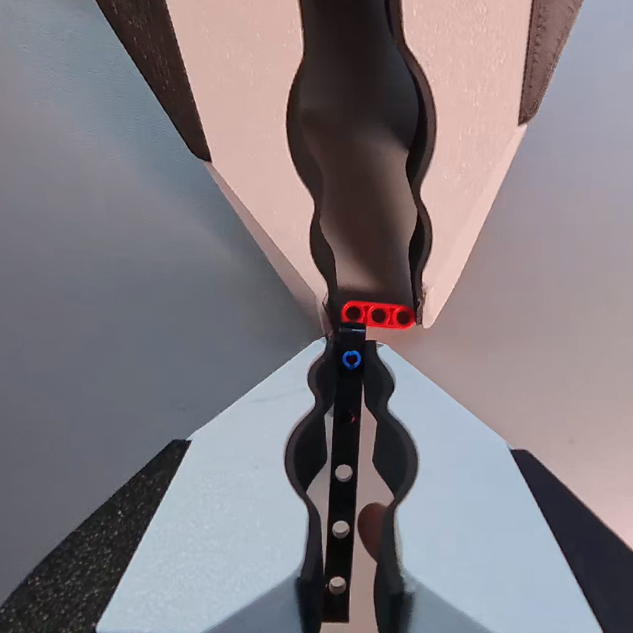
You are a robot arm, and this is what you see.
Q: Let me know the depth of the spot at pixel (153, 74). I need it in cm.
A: It's roughly 11.5 centimetres from the lens.
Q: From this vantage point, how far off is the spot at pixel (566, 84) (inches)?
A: 6.8 inches or so.
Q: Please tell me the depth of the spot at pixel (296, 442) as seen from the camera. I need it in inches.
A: The depth is 3.7 inches.
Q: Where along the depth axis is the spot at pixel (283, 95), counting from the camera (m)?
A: About 0.116 metres.
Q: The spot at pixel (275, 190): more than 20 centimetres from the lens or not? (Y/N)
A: N
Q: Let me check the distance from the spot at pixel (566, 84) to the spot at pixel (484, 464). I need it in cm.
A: That's roughly 14.1 centimetres.
